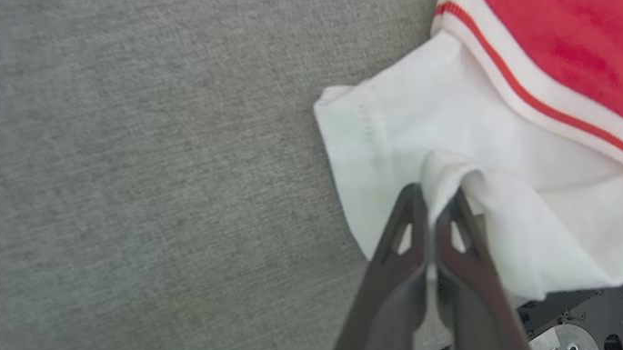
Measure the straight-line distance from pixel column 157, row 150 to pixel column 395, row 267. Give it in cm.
around 8.0 cm

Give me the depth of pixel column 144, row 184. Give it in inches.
around 5.2 in

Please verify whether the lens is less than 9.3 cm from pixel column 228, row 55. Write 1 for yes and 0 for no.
0

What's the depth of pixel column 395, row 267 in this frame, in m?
around 0.077 m

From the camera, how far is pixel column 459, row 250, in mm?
around 78 mm

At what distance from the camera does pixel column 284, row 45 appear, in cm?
around 13.2 cm

